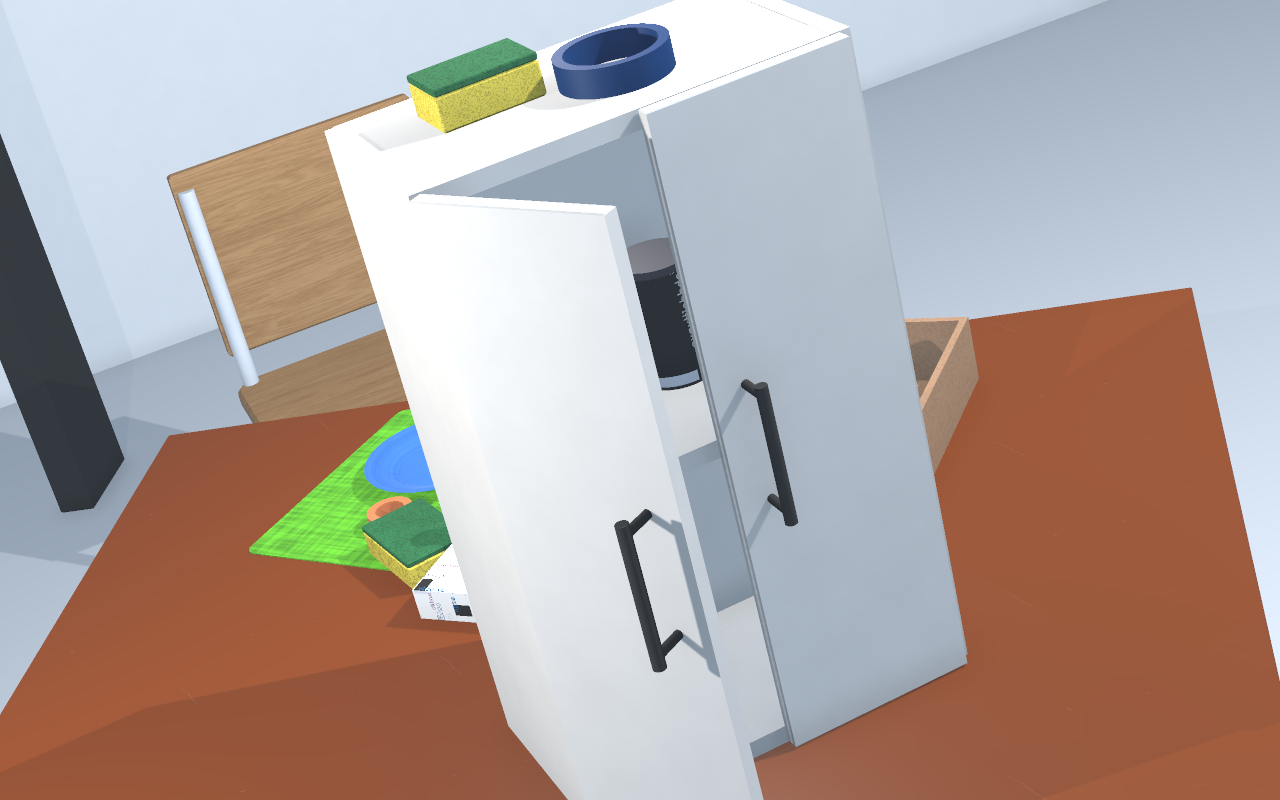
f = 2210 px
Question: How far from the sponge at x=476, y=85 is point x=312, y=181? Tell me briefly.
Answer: About 206 cm, straight-line.

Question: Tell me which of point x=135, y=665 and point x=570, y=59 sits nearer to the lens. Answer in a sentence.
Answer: Point x=570, y=59 is nearer the lens.

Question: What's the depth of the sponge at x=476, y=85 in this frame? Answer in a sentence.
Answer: The camera is 167 cm from the sponge at x=476, y=85.

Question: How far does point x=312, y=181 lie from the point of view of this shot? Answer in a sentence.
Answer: It's 369 cm away.

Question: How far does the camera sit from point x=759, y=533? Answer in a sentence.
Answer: I'd estimate 179 cm.

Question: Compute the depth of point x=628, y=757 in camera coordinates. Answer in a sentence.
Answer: I'd say 175 cm.

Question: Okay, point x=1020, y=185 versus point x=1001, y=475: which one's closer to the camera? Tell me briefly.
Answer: point x=1001, y=475

